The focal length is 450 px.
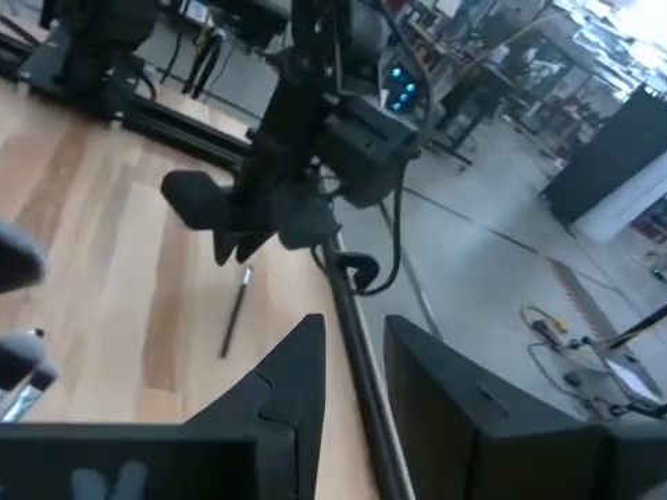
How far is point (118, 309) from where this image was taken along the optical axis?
38.9 centimetres

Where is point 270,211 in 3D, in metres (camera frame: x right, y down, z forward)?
(-0.057, -0.034, 0.400)

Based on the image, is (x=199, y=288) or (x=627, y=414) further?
(x=627, y=414)

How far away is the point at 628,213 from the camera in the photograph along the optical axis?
5051 millimetres

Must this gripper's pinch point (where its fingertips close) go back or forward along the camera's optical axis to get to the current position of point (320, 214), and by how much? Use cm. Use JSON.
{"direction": "forward", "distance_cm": 29.0}

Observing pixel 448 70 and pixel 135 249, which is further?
pixel 448 70

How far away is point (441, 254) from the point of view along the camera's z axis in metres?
3.093

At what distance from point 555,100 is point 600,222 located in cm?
145.6

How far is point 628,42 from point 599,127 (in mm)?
836

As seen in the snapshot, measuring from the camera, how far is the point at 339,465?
1.338 ft

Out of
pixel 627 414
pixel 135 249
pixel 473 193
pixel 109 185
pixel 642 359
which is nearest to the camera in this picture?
pixel 135 249

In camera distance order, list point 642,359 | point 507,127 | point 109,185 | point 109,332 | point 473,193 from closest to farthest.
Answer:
1. point 109,332
2. point 109,185
3. point 642,359
4. point 473,193
5. point 507,127

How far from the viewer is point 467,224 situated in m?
3.806

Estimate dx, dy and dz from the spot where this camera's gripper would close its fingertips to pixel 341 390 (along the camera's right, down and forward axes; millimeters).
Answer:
(2, 129, 366)

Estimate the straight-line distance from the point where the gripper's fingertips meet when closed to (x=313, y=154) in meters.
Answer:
0.288

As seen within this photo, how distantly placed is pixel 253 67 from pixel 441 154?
2187mm

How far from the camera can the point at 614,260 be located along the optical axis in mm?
5417

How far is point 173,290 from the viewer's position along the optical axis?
1.444 ft

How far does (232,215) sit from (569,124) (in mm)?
5527

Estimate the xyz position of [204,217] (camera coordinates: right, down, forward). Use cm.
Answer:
(-11.0, -2.8, 38.1)

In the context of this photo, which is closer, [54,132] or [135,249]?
[135,249]

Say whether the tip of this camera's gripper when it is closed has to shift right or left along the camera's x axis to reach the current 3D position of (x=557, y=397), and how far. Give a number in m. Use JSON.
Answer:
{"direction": "right", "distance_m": 1.255}

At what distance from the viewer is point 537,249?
4.361 metres

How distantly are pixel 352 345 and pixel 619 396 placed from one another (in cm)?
314.6

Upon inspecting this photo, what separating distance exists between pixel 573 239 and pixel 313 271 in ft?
17.853

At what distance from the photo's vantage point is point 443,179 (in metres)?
4.270

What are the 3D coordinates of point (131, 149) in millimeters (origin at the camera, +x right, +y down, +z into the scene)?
(-258, -128, 562)
